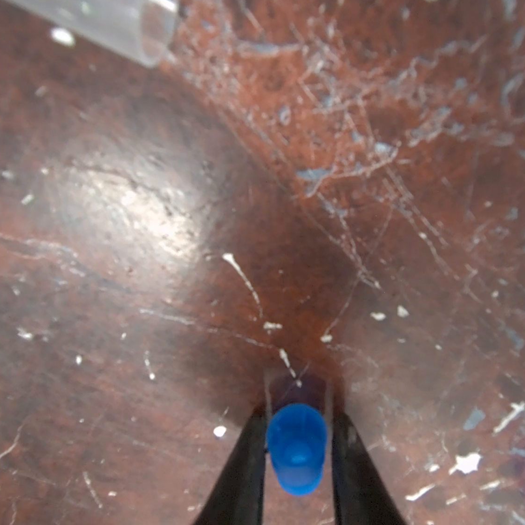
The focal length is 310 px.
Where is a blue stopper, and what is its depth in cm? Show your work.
Location: (296, 430)
Edges: (268, 449), (325, 449)
Span in pixels = 325 - 268 = 57 px
True span ~ 1.5 cm
Depth = focal length * true span / span in pixels = 310 * 1.5 / 57 = 8.2 cm
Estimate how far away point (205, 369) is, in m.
0.09
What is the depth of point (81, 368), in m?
0.09
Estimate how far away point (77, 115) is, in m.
0.06
